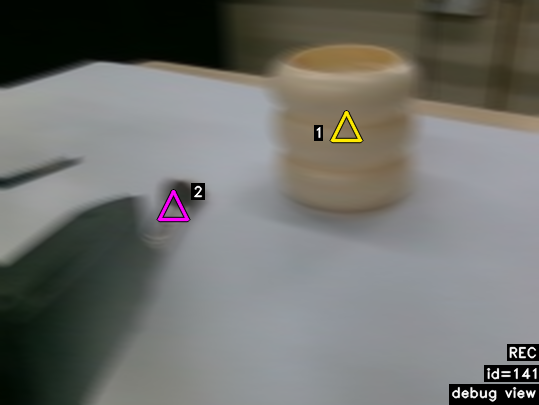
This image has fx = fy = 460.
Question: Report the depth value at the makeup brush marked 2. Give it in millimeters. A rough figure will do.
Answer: 322 millimeters

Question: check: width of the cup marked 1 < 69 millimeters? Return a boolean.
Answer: False

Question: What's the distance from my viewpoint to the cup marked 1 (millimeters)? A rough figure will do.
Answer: 297 millimeters

